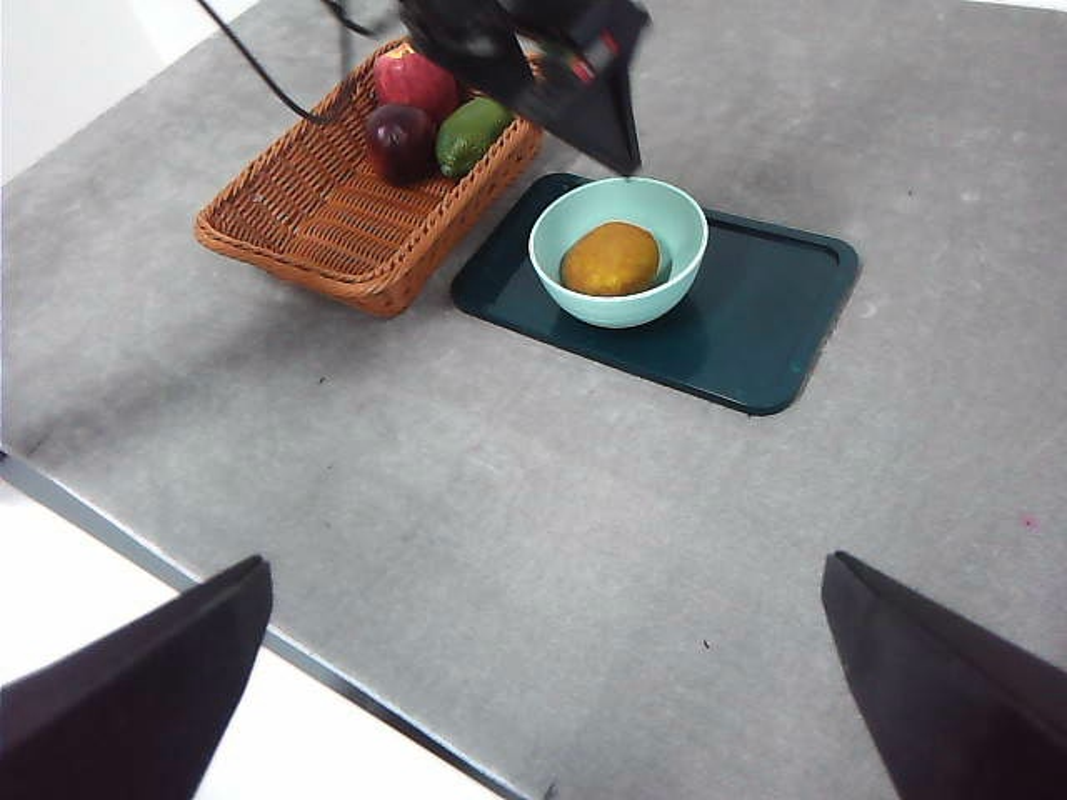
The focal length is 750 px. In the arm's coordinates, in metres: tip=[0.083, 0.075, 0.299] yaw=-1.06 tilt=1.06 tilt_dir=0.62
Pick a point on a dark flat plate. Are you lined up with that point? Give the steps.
Dark flat plate: pixel (767, 317)
Where the gripper would land if lowered vertically: below the picture
Offset right in the picture ~ 0.100 m
Offset up in the picture ~ 0.314 m
Picture right, in the arm's axes = (cos(yaw), sin(yaw)) = (cos(-1.06), sin(-1.06)) = (0.489, -0.872)
Picture up, in the arm's axes = (-sin(yaw), cos(yaw)) = (0.872, 0.489)
Move = offset right * picture right + offset up * picture up = 0.100 * (0.489, -0.872) + 0.314 * (0.872, 0.489) = (0.323, 0.066) m
Target = tip + move = (0.083, 0.075) + (0.323, 0.066) = (0.406, 0.141) m
Distance to move = sqrt(0.323**2 + 0.066**2) = 0.330 m
Lined up (within 0.02 m)? 0.330 >= 0.02, so no
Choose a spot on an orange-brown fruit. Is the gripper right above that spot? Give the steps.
Orange-brown fruit: pixel (611, 259)
Where the gripper would land if lowered vertically: below the picture
Offset right in the picture ~ -0.001 m
Offset up in the picture ~ 0.342 m
Picture right, in the arm's axes = (cos(yaw), sin(yaw)) = (cos(-1.06), sin(-1.06)) = (0.489, -0.872)
Picture up, in the arm's axes = (-sin(yaw), cos(yaw)) = (0.872, 0.489)
Move = offset right * picture right + offset up * picture up = -0.001 * (0.489, -0.872) + 0.342 * (0.872, 0.489) = (0.298, 0.168) m
Target = tip + move = (0.083, 0.075) + (0.298, 0.168) = (0.381, 0.243) m
Distance to move = sqrt(0.298**2 + 0.168**2) = 0.342 m
Lined up (within 0.02 m)? 0.342 >= 0.02, so no
